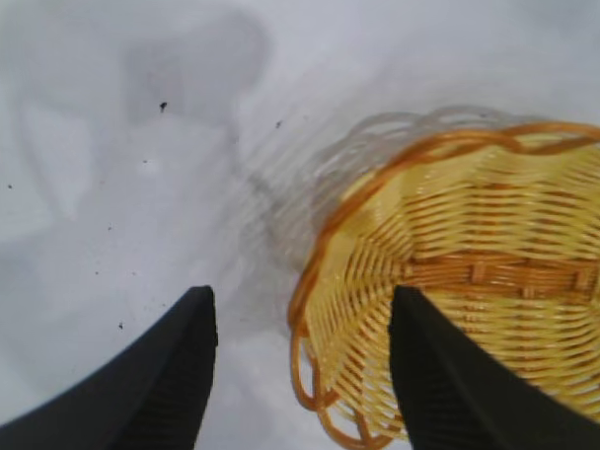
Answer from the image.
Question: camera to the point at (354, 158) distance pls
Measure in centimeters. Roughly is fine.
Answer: Around 18 cm.

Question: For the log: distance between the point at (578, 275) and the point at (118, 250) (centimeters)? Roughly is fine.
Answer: 17 cm or so.

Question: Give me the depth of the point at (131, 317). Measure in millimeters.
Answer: It's roughly 194 mm from the lens.

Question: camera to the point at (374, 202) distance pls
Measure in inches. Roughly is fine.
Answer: That's 6 in.

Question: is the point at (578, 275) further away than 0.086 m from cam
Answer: Yes

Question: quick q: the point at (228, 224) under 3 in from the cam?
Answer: No

